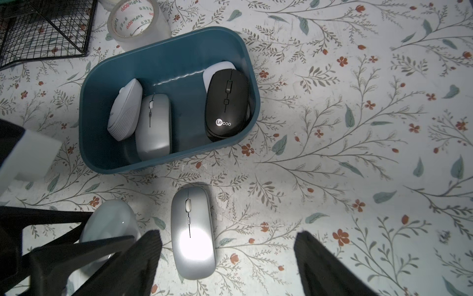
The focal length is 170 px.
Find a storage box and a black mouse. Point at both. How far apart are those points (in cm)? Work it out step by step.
Storage box: pixel (168, 65), depth ~ 27.4 cm
Black mouse: pixel (227, 93), depth ~ 21.9 cm
Offset in the image plane ~ 11.4 cm
Depth offset = 27.4 - 21.9 = 5.5 cm
Distance = sqrt(offset in the image plane**2 + depth offset**2) = sqrt(11.4**2 + 5.5**2) = 12.7 cm
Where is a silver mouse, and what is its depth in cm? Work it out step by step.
Position in the image: (191, 218)
Edge pixels: (171, 235), (212, 231)
Span in the image = sqrt((212 - 171)**2 + (235 - 231)**2) = 41 px
True span ~ 5.6 cm
Distance from the camera = focal length * true span / span in the image = 170 * 5.6 / 41 = 23.2 cm
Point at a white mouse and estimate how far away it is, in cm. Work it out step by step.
Position in the image: (127, 104)
Edge pixels: (118, 141), (131, 80)
Span in the image = sqrt((131 - 118)**2 + (141 - 80)**2) = 62 px
True span ~ 9.3 cm
Distance from the camera = focal length * true span / span in the image = 170 * 9.3 / 62 = 25.5 cm
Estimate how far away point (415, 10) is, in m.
0.276
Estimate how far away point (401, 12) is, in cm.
27.9
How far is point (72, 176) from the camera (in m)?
0.283
